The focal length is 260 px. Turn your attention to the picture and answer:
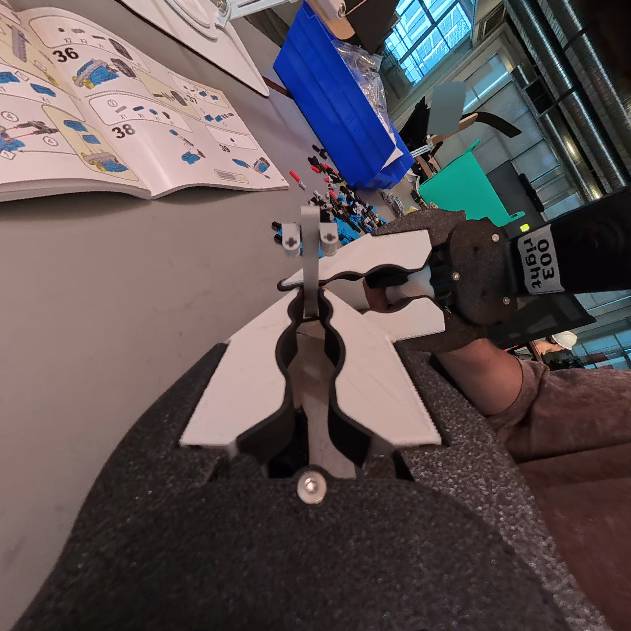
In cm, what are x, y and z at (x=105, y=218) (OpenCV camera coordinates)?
(-11.7, -5.4, 14.7)

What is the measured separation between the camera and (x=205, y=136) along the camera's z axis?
235 millimetres

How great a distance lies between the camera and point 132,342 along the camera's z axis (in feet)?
0.43

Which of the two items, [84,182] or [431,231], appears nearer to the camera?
[84,182]

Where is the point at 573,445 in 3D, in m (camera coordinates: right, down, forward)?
(0.299, 0.150, 0.306)

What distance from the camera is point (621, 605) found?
0.19 metres

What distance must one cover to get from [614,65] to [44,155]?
229.72 inches

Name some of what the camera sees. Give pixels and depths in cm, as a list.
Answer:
- open instruction booklet (143, 136): 17.7 cm
- blue bin (335, 113): 46.4 cm
- grey table (119, 290): 13.6 cm

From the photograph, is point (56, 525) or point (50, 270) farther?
point (50, 270)

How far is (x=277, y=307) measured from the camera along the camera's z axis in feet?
0.38

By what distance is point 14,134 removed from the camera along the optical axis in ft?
0.38

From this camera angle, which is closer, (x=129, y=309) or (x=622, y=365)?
(x=129, y=309)

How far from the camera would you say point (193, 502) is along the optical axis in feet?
0.16

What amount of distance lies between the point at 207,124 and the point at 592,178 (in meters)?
7.12

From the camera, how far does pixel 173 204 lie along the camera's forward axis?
0.18m

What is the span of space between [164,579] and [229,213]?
0.23m

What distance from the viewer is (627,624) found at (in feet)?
0.60

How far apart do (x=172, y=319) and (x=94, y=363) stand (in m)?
0.04
